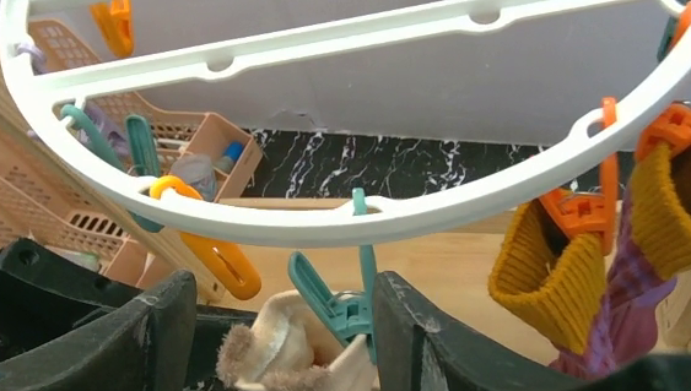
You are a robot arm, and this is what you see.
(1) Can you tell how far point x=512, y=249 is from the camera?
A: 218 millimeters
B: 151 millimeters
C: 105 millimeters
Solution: A
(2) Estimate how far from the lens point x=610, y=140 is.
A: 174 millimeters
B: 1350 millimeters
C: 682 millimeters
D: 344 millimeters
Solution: A
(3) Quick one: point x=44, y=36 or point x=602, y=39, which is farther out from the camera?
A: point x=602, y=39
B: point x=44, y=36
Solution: B
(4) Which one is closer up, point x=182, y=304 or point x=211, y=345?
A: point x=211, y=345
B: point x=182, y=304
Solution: B
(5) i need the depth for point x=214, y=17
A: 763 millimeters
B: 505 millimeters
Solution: A
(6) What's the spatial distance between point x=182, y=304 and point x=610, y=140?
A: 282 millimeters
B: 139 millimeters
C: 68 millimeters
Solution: B
